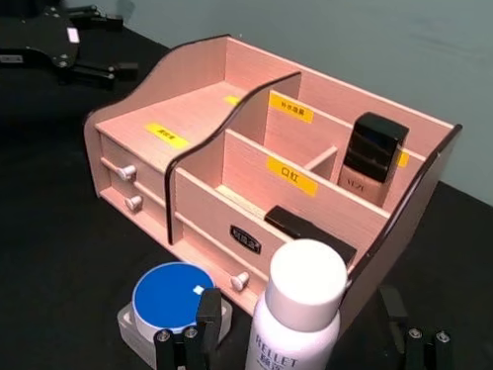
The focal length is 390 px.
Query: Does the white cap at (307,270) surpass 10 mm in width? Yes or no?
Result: Yes.
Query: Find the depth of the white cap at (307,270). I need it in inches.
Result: The depth is 6.9 in.
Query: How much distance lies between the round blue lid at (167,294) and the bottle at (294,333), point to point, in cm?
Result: Approximately 11.3 cm.
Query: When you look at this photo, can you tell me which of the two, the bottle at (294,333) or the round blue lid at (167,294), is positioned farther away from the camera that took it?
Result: The round blue lid.
